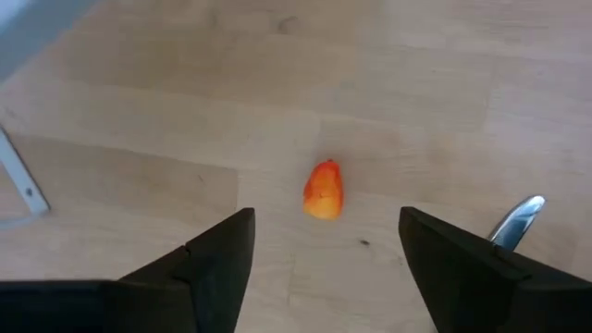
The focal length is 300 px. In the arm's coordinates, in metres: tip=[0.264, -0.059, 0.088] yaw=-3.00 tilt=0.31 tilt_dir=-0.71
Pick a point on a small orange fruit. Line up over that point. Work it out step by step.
Small orange fruit: at (324, 191)
Going straight down, the gripper lands at: (340, 183)
Error right in the image: about -0.009 m
Error up in the image: about -0.004 m
Image right, in the arm's axes = (cos(yaw), sin(yaw)) = (cos(-3.00), sin(-3.00)) = (-0.990, -0.141)
Image up, in the arm's axes = (-sin(yaw), cos(yaw)) = (0.141, -0.990)
Move = error right * image right + error up * image up = -0.009 * (-0.990, -0.141) + (-0.004) * (0.141, -0.990) = (0.008, 0.005) m
New position = tip + move = (0.264, -0.059) + (0.008, 0.005) = (0.272, -0.054) m
Length of the move = sqrt(0.008^2 + 0.005^2) = 0.009 m
Lined up before the move (within 0.02 m)? 0.009 < 0.02, so yes
